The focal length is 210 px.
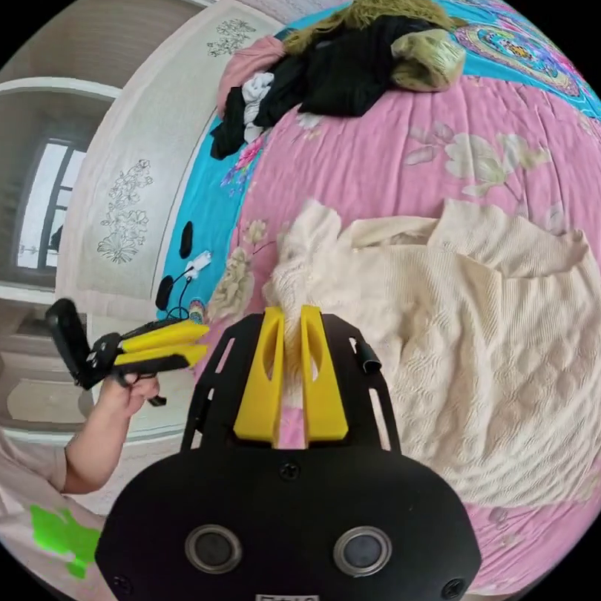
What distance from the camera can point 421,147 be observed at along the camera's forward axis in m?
0.193

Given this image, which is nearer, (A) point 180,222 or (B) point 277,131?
(B) point 277,131

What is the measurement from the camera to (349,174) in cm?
25.3

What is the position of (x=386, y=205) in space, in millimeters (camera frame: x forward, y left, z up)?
(217, -100, 109)

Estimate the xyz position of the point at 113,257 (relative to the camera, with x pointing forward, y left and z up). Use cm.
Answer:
(55.2, 66.7, 16.3)

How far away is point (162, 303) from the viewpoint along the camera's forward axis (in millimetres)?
644

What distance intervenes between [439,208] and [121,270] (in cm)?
89.7

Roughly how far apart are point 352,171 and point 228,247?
1.019 feet

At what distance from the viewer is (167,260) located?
675 mm

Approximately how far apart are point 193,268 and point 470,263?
57.8cm

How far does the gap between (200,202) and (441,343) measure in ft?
2.333

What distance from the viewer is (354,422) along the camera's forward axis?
0.060 m

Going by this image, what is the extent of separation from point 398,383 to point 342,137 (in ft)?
1.148

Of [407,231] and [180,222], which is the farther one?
[180,222]

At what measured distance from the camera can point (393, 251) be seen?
20.1cm

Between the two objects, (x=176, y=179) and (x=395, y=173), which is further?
(x=176, y=179)

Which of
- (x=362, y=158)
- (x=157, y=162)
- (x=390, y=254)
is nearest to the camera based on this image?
(x=390, y=254)

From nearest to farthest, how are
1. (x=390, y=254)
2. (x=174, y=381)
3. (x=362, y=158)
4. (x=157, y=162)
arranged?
(x=390, y=254) → (x=362, y=158) → (x=157, y=162) → (x=174, y=381)

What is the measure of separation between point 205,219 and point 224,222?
0.121 m

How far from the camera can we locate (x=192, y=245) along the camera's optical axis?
577mm

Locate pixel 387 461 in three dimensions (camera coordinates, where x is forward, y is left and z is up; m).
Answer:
(0.044, -0.025, -0.044)

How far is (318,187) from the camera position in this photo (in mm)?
282

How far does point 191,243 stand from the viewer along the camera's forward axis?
0.584 meters
